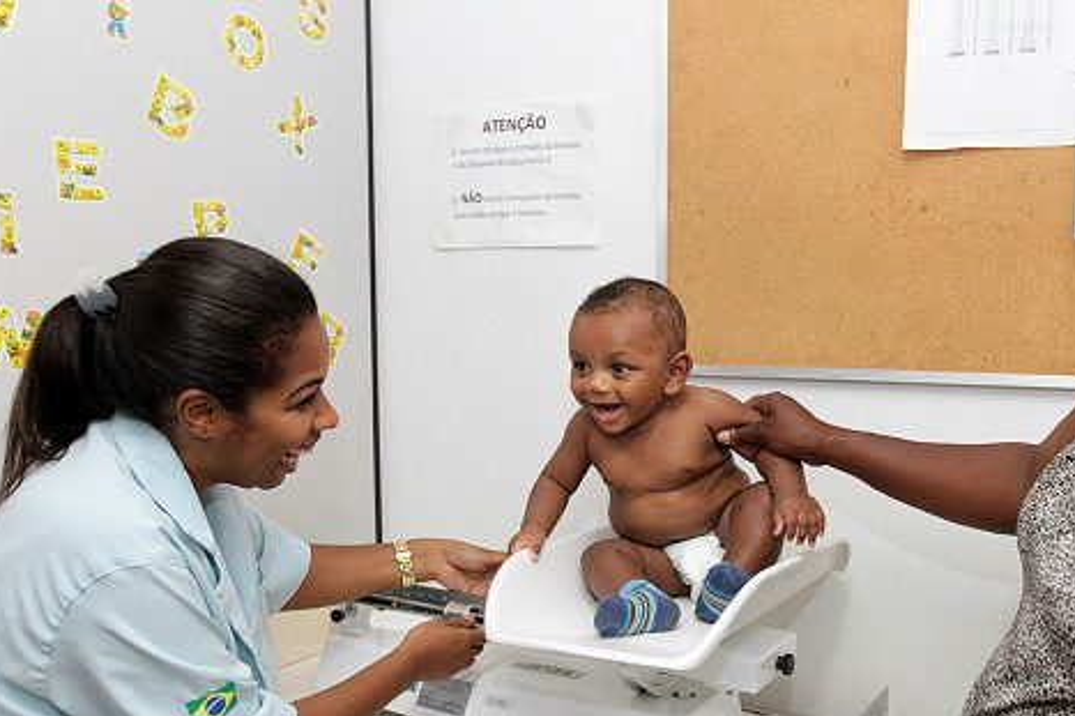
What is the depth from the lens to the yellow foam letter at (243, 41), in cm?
173.2
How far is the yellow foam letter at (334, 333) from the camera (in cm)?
197.9
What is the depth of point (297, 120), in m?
1.843
